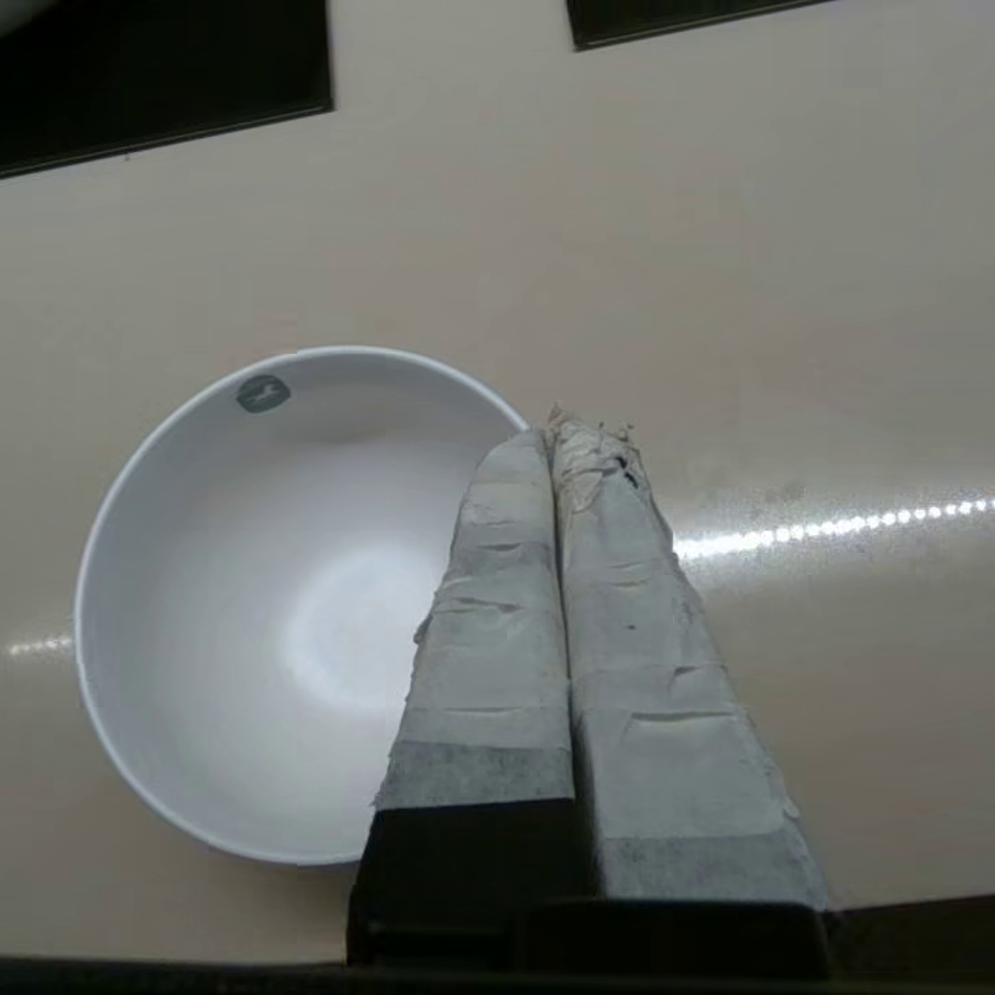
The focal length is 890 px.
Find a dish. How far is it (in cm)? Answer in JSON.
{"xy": [281, 607], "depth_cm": 24.4}
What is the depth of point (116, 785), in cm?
24.9
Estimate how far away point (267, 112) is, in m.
0.317
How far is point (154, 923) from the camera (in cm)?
23.5
